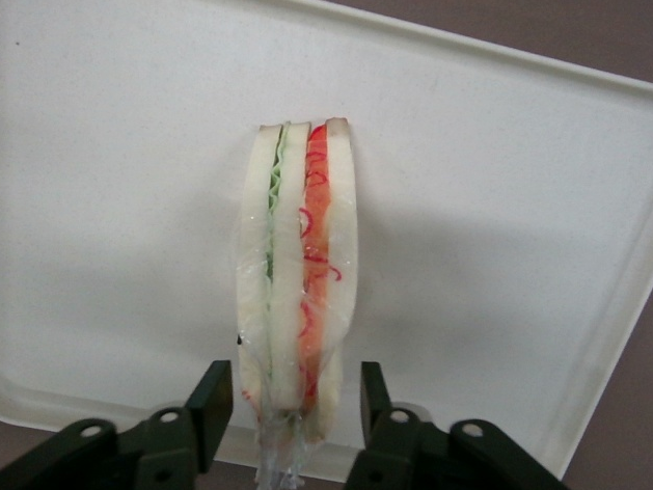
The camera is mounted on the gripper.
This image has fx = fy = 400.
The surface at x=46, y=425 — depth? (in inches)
9.9 in
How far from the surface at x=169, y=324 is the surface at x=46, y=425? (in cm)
10.6 cm
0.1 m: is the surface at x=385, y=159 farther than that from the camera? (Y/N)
Y
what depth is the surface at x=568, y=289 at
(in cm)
23.4 cm
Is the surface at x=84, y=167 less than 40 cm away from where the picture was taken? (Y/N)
Y
